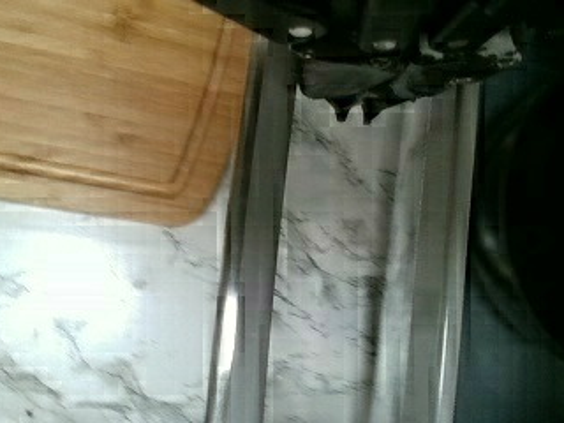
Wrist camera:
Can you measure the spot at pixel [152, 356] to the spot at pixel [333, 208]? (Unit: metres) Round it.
Around 0.14 metres, point to point.

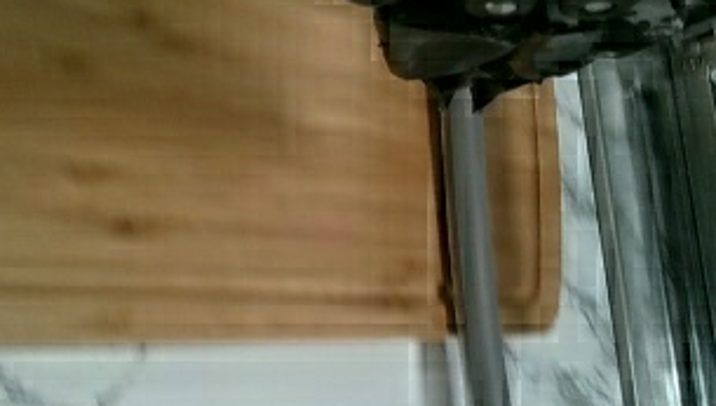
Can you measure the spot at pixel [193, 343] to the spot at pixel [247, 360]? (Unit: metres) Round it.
Around 0.03 metres, point to point.

